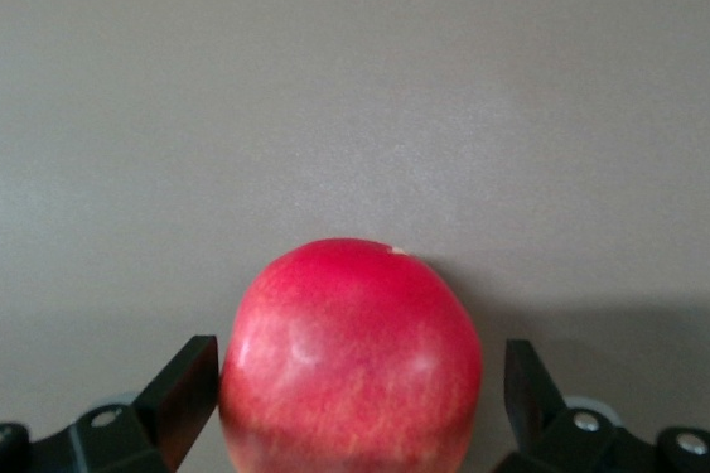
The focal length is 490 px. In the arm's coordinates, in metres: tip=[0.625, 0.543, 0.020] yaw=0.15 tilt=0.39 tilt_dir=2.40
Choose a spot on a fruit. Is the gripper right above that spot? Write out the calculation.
Fruit: at (351, 353)
Spot straight below the gripper: (365, 349)
Error right in the image: about 0.012 m, after correcting for the viewing angle (in raw pixels, the point is left of the landing spot)
Error up in the image: about 0.007 m
Image right, in the arm's axes = (cos(yaw), sin(yaw)) = (cos(0.15), sin(0.15)) = (0.989, 0.149)
Image up, in the arm's axes = (-sin(yaw), cos(yaw)) = (-0.149, 0.989)
Move = error right * image right + error up * image up = 0.012 * (0.989, 0.149) + 0.007 * (-0.149, 0.989) = (0.011, 0.009) m
New position = tip + move = (0.625, 0.543) + (0.011, 0.009) = (0.636, 0.552) m
Distance to move = sqrt(0.011^2 + 0.009^2) = 0.014 m
Lined up (within 0.02 m)? 0.014 < 0.02, so yes
